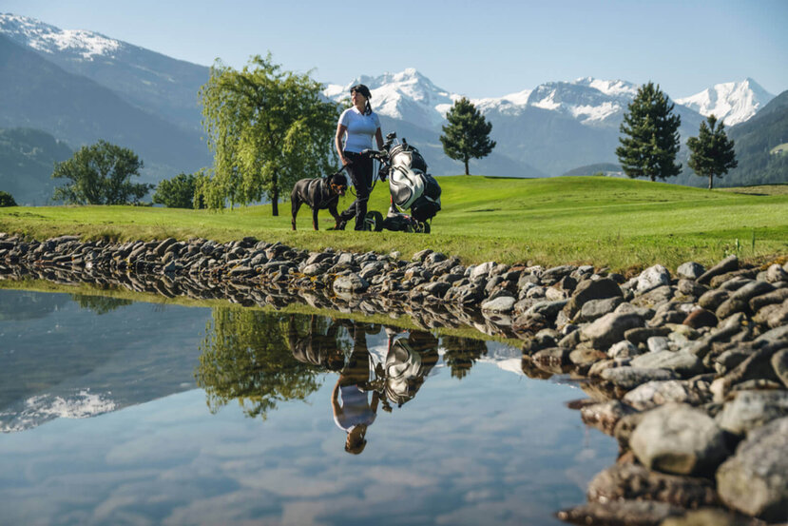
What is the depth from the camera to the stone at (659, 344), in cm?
807.0
